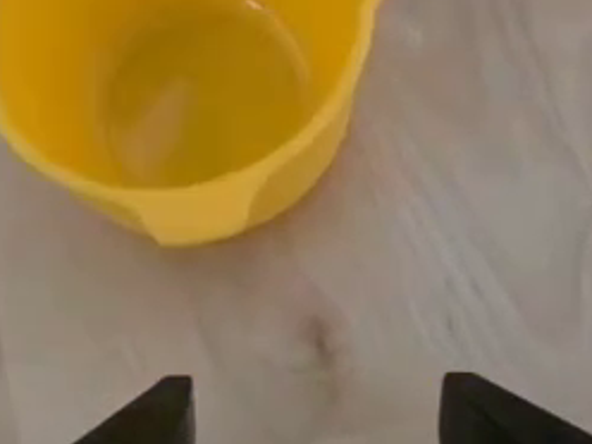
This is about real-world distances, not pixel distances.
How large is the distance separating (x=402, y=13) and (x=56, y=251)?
0.331ft

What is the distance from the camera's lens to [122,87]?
0.608ft

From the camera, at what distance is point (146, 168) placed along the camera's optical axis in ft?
0.595

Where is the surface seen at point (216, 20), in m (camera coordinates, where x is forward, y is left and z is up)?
(0.187, 0.020, 0.048)

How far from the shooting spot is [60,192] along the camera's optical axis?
0.184 meters

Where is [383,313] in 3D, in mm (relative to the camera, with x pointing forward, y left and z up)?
(173, -19, -21)

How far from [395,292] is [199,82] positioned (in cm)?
6.8

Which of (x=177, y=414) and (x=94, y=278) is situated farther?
(x=94, y=278)

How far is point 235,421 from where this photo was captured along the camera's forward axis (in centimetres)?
16.9

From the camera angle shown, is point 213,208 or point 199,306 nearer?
point 213,208

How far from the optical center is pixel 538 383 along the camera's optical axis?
0.168 meters

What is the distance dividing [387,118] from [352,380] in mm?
62

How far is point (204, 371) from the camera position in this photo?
17.2 centimetres

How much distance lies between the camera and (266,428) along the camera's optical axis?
168 mm

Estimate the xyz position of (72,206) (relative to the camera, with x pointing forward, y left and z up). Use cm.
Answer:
(18.3, 5.4, 0.4)

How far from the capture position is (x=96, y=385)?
0.172 metres

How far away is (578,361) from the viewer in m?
0.168

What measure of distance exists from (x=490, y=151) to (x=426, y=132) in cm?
1.5

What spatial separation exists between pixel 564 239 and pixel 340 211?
0.164 feet

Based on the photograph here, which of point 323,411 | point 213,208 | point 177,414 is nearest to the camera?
point 177,414

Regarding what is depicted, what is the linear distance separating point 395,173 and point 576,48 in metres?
0.051

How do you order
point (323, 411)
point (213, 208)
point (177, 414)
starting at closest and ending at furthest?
point (177, 414)
point (213, 208)
point (323, 411)

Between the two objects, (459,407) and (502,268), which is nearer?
(459,407)
